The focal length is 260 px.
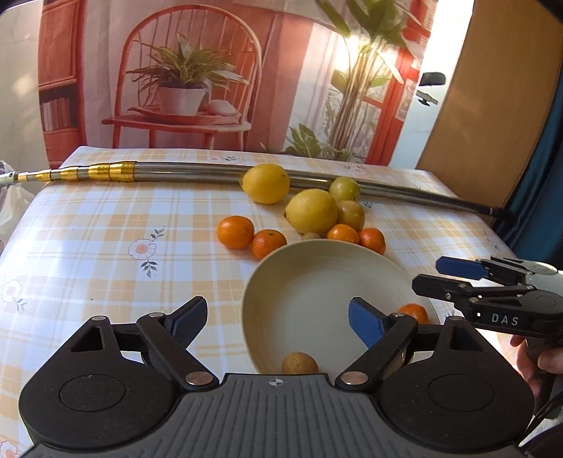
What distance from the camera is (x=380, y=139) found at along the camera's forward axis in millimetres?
794

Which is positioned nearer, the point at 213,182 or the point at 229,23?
the point at 213,182

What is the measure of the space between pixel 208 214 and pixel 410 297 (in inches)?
10.20

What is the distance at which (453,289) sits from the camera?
0.163 meters

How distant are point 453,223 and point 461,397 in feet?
1.695

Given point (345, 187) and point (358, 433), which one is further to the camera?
point (345, 187)

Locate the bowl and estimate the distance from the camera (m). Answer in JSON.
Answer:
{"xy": [317, 278], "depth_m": 0.267}

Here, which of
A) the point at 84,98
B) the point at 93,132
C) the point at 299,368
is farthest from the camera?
the point at 93,132

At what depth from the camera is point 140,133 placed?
68.6 centimetres

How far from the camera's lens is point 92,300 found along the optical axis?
0.195 meters

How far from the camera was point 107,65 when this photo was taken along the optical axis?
50.9cm

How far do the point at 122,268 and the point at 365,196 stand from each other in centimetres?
39.1

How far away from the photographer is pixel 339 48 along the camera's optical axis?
23.27 inches

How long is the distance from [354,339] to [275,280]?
92mm

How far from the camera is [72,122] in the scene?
22.93 inches

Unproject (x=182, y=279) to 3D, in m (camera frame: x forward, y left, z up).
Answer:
(0.240, 0.090, -0.039)

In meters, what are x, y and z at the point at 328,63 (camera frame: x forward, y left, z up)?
(0.622, -0.148, 0.500)

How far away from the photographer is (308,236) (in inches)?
11.65
